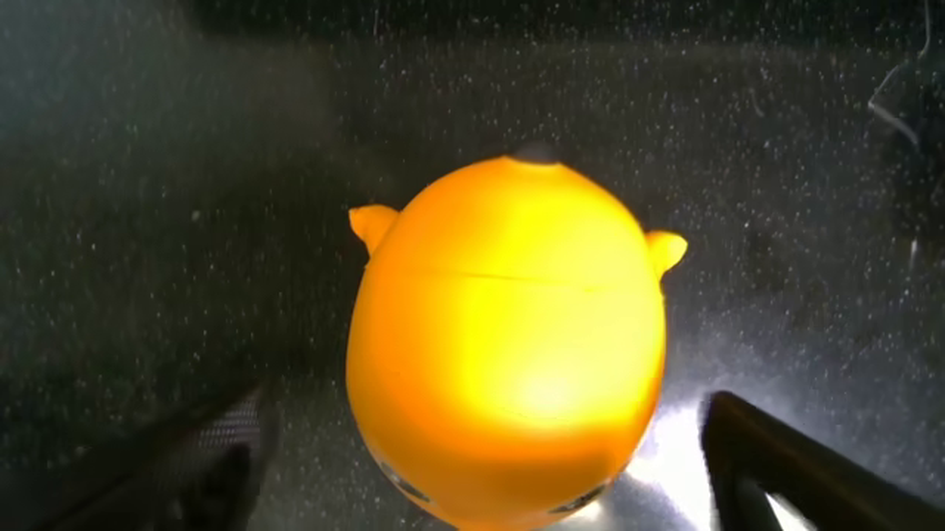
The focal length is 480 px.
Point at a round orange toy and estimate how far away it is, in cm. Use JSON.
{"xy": [507, 341], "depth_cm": 6.8}
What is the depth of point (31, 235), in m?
0.232
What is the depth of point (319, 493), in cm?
20.5
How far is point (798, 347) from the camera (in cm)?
18.9
